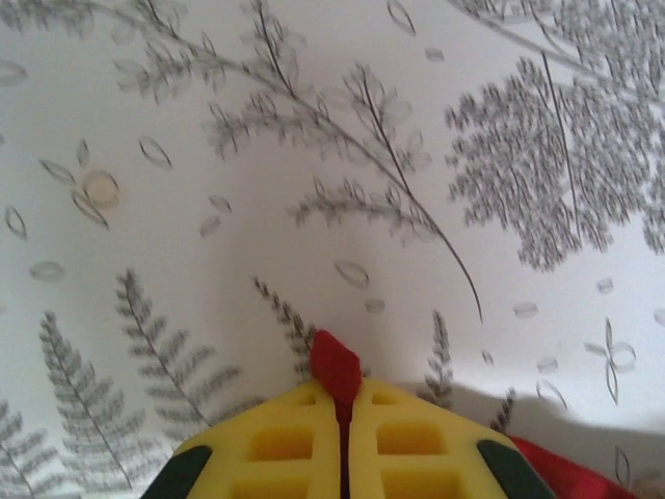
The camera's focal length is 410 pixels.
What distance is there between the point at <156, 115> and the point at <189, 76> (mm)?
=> 11
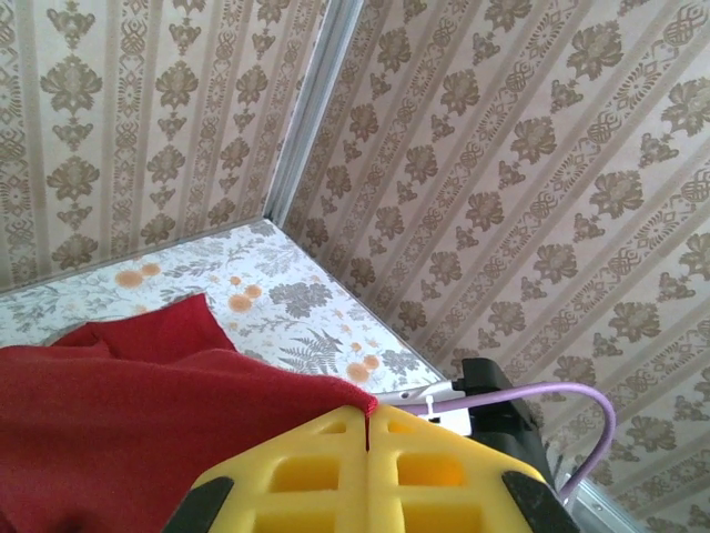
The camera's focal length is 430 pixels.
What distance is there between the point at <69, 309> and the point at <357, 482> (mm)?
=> 701
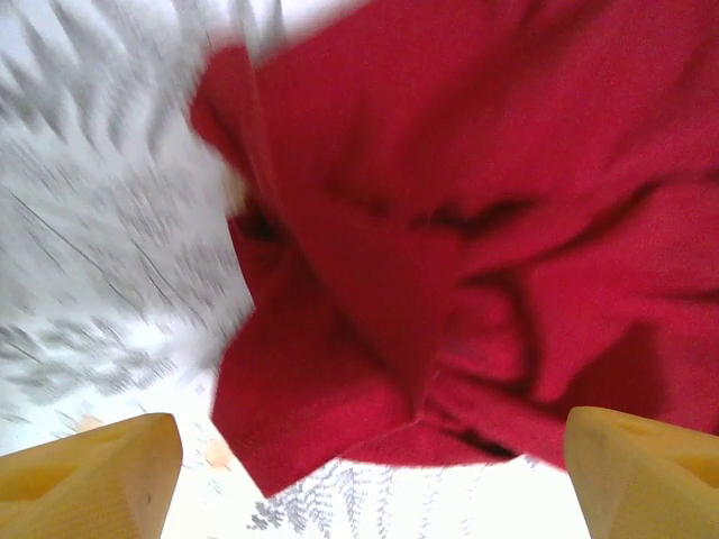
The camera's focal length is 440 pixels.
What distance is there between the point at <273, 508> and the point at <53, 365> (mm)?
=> 120
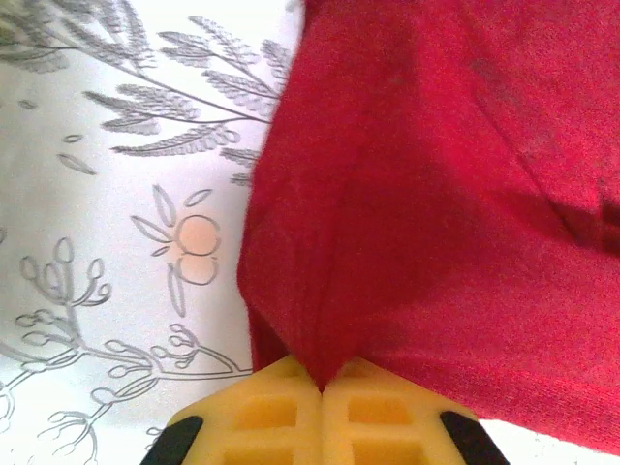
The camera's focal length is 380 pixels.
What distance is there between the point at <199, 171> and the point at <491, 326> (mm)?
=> 83
